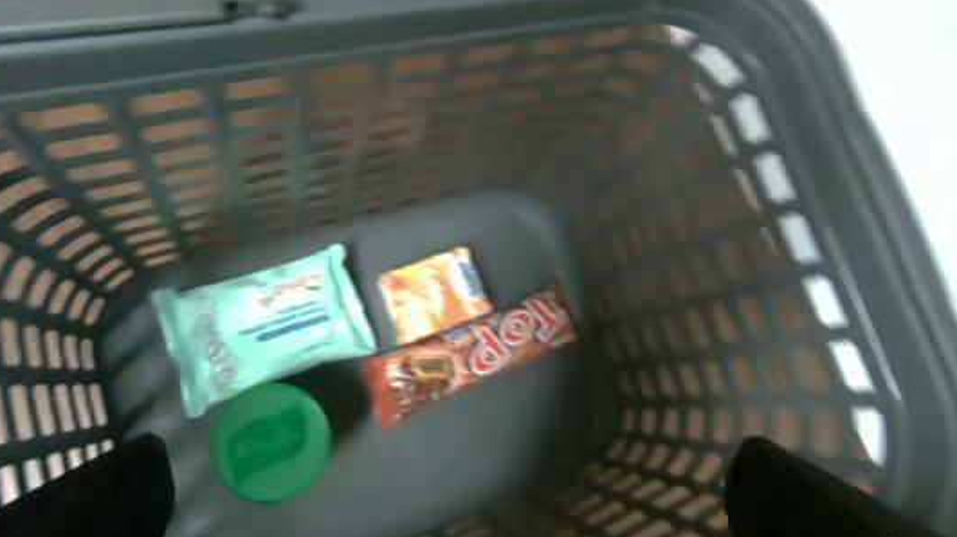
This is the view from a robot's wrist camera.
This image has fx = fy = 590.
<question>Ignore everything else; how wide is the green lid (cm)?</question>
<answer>6.3</answer>
